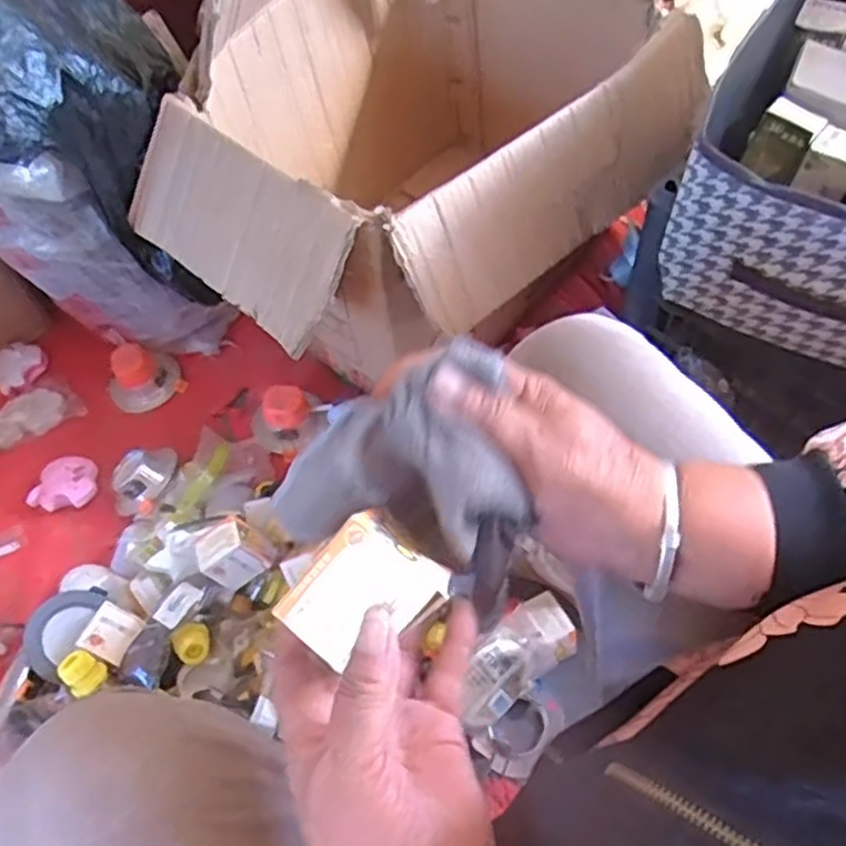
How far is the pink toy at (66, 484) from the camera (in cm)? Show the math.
Endpoints: (27, 493), (97, 493)
True size ≈ 8.7 cm
Size in pixels = 97 - 27 = 70 px
Focal length ≈ 770 px
Distance = focal length · true size / size in pixels = 770 · 8.7 / 70 = 95.7 cm
